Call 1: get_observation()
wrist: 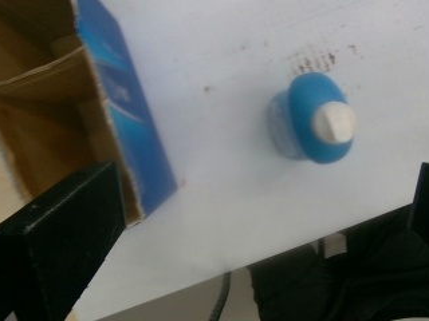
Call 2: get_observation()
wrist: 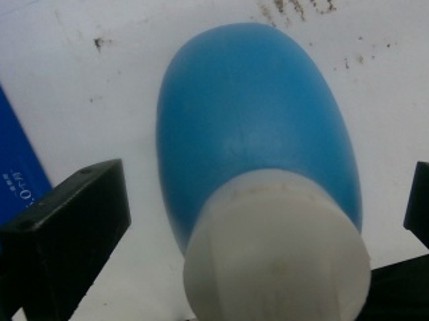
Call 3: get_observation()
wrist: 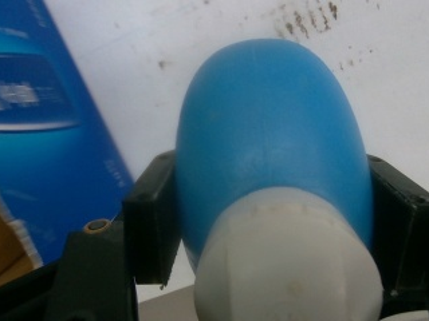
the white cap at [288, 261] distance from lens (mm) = 52
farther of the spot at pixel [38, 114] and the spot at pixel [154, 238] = spot at pixel [38, 114]
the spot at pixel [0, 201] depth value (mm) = 179
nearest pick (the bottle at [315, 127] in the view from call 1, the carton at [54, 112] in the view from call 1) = bottle
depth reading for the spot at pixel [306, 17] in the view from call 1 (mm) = 393
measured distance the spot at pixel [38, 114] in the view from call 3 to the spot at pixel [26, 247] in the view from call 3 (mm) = 103
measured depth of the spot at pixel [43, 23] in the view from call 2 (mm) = 222
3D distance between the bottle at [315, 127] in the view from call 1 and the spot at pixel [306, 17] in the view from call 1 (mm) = 248
